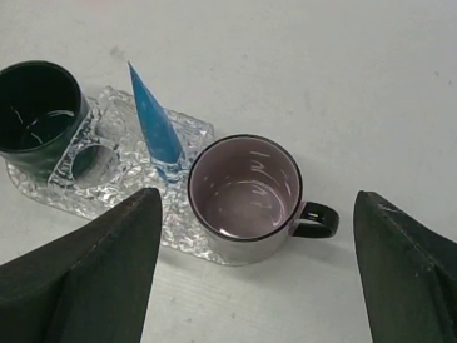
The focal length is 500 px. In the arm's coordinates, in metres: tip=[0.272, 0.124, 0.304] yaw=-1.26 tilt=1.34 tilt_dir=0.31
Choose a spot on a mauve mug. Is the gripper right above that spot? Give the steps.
Mauve mug: pixel (244, 183)
Where the gripper would land: (255, 324)
Gap right in the picture ≈ -0.012 m
Gap up in the picture ≈ 0.123 m
Picture right, in the arm's axes = (cos(yaw), sin(yaw)) = (cos(-1.26), sin(-1.26)) = (0.306, -0.952)
Picture up, in the arm's axes = (-sin(yaw), cos(yaw)) = (0.952, 0.306)
Move = gap right × picture right + gap up × picture up = -0.012 × (0.306, -0.952) + 0.123 × (0.952, 0.306) = (0.113, 0.049) m
Target = tip + move = (0.272, 0.124) + (0.113, 0.049) = (0.385, 0.173) m
Distance to move = √(0.113² + 0.049²) = 0.123 m
Lined up (within 0.02 m)? 0.123 ≥ 0.02, so no
